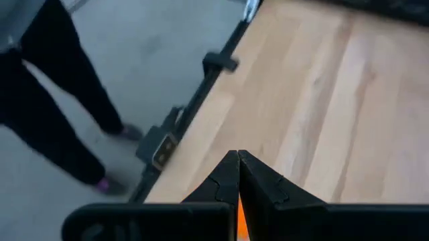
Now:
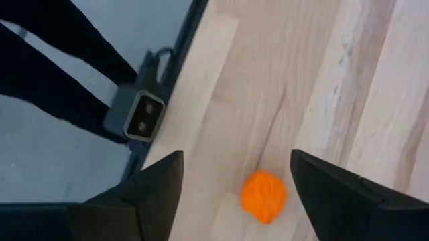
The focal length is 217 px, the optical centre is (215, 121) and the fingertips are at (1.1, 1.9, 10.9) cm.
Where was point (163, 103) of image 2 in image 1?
[176, 144]
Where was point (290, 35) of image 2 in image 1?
[267, 112]
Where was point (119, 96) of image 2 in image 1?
[151, 132]
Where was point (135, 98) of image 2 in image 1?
[164, 136]
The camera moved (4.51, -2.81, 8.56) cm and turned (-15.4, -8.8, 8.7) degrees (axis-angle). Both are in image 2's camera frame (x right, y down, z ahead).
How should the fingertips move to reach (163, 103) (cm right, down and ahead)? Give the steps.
Same point in image 1: (176, 144)
Lens distortion: small
With the camera's turn undone = (176, 144) rotated by (15.4, 8.8, -8.7) degrees = (209, 89)
Parallax in x = 209 - 163 = 46 px
Pixels from centre = 209 - 215 = -6 px
Depth = (focal length * move right - pixels from centre * move ahead) / parallax = (217 * 4.51 - (-6) * 8.56) / 46 = (978.67 - (-51.36)) / 46 = 1030.03 / 46 = 22.4 cm
Right of the camera = (x - centre x) * depth / focal length = (163 - 215) * 22.4 / 217 = -5.4 cm
Down from the camera = (y - centre y) * depth / focal length = (103 - 121) * 22.4 / 217 = -1.9 cm
From the fingertips = (right, down, depth) - fingertips = (-5.4, -1.9, 22.4) - (1.1, 1.9, 10.9) = (-6.5, -3.8, 11.5) cm
Would the fingertips close on that exact spot? no
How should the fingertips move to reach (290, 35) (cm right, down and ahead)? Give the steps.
Same point in image 1: (267, 112)
Lens distortion: small
With the camera's turn undone = (267, 112) rotated by (15.4, 8.8, -8.7) degrees = (301, 38)
Parallax in x = 301 - 290 = 11 px
Pixels from centre = 301 - 215 = 86 px
Depth = (focal length * move right - pixels from centre * move ahead) / parallax = (217 * 4.51 - 86 * 8.56) / 11 = (978.67 - 736.16) / 11 = 242.51 / 11 = 22.0 cm
Right of the camera ~ 7.7 cm
Down from the camera ~ -8.9 cm
From the fingertips = (right, down, depth) - fingertips = (7.7, -8.9, 22.0) - (1.1, 1.9, 10.9) = (6.6, -10.8, 11.1) cm
Would the fingertips close on that exact spot? no
